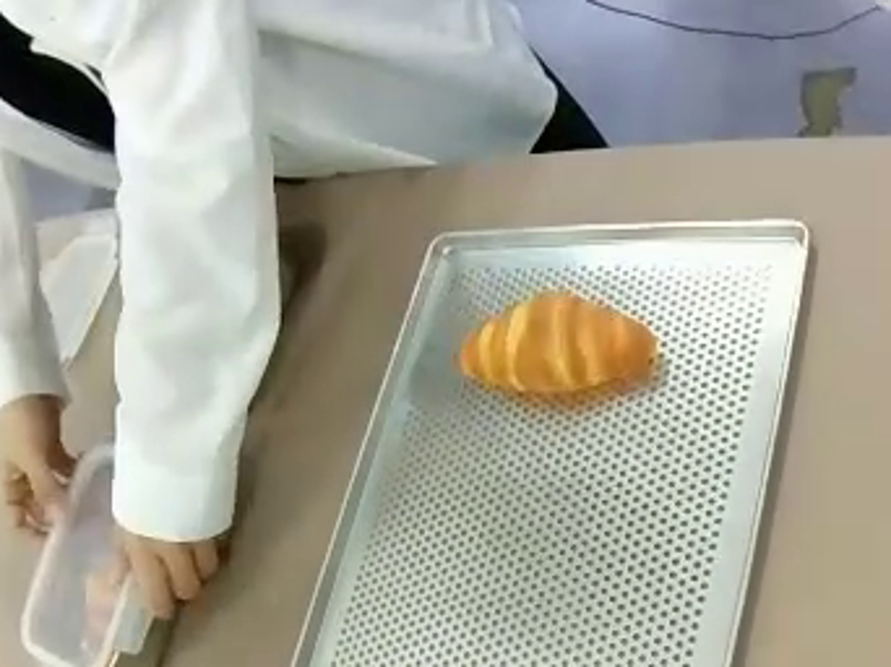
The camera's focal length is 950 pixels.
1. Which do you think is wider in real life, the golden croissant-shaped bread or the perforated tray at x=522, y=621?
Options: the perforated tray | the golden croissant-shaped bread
the perforated tray
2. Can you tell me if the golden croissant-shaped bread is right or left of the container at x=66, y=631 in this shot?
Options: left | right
right
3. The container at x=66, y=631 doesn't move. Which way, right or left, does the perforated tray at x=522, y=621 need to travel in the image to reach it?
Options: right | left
left
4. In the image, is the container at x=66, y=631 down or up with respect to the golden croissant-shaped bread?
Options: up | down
down
